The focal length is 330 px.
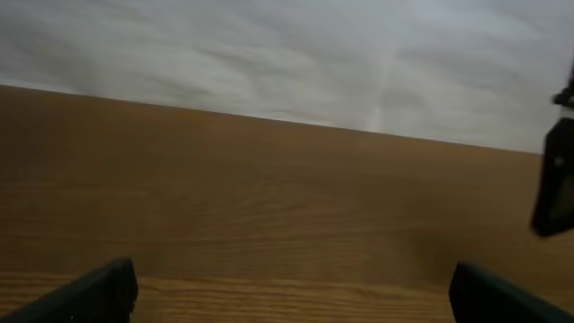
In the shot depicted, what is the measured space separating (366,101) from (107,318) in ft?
2.02

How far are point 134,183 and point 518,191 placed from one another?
0.61 meters

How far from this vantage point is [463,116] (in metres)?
0.68

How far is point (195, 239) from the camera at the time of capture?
34.2 cm

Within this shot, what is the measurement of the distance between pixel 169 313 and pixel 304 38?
47.6 cm

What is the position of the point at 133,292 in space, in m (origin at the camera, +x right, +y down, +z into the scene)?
(-0.046, 0.039, 0.099)

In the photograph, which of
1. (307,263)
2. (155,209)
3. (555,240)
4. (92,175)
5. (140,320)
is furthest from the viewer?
(555,240)

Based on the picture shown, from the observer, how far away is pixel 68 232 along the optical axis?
32.1 centimetres

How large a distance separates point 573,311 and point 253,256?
0.34 meters

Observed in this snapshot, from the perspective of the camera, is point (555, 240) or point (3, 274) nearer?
point (3, 274)

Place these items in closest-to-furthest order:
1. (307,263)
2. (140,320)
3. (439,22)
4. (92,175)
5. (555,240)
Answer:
(140,320) < (307,263) < (92,175) < (555,240) < (439,22)

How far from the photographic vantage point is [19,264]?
28.3cm

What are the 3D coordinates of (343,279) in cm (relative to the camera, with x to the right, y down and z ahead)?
(5.7, 11.8, 32.7)

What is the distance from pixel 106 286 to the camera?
0.08 metres

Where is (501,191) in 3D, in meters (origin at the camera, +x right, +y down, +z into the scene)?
(0.364, 0.050, 0.547)

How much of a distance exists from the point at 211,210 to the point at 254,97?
0.30 meters

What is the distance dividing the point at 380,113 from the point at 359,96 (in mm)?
61

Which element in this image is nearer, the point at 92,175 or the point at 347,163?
the point at 92,175

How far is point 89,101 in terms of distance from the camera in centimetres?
58.2

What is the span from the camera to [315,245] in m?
0.36

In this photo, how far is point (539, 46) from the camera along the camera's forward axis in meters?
0.61

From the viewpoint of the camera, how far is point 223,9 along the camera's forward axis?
0.54 meters

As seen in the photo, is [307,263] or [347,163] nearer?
[307,263]
